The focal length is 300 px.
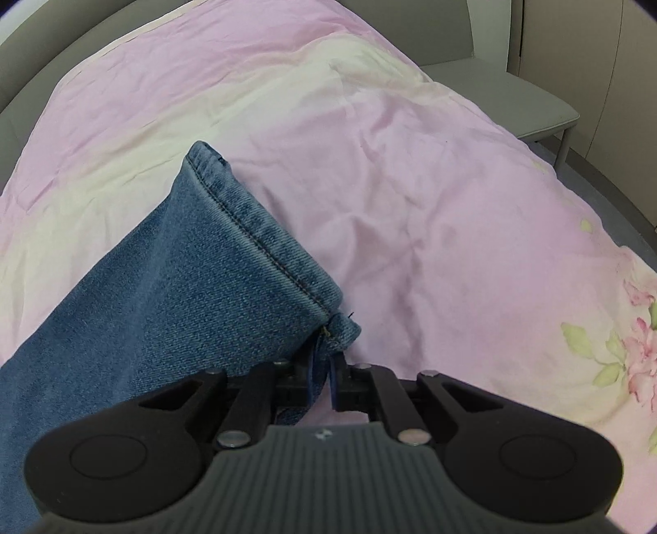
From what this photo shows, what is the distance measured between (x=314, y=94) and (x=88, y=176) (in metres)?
0.34

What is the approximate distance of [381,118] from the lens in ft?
0.84

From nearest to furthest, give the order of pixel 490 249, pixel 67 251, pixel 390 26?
pixel 490 249 → pixel 67 251 → pixel 390 26

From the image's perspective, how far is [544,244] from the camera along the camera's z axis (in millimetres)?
159

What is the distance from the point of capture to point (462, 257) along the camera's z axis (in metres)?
0.17

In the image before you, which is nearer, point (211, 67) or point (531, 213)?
point (531, 213)

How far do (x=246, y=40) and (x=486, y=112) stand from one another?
0.49 metres

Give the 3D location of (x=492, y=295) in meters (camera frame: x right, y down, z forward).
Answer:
(0.097, 0.010, 0.158)

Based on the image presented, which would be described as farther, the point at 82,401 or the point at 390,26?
the point at 390,26

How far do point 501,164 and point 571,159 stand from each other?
4.101ft

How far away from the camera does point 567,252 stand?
6.07 inches

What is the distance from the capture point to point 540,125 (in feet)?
1.55

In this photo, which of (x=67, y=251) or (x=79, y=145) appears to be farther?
(x=79, y=145)

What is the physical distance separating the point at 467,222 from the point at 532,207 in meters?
0.05

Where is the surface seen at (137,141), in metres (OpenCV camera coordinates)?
(-0.258, -0.189, 0.339)

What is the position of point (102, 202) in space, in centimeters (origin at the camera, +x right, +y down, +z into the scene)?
(-26.9, -9.1, 29.4)

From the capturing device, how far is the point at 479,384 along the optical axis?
143mm

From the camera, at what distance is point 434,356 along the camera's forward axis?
15.7 centimetres

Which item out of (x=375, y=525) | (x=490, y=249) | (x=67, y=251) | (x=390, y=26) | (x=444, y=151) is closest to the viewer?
(x=375, y=525)

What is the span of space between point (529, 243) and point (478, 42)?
1106mm

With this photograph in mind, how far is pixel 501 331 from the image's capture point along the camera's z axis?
14.9 cm

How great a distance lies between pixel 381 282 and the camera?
0.18 metres

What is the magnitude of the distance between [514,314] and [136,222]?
32.1 centimetres
